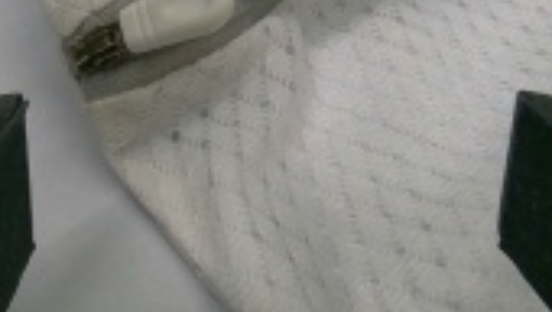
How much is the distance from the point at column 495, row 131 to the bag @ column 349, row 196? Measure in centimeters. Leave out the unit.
3.5
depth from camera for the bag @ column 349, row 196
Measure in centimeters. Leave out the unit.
13.4
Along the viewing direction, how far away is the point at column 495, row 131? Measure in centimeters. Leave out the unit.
14.8
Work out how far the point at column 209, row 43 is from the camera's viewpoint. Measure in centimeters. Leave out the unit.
13.5
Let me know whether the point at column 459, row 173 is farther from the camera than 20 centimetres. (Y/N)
N
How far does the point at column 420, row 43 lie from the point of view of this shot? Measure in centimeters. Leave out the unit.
15.5
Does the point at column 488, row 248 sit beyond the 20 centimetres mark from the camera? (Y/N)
N
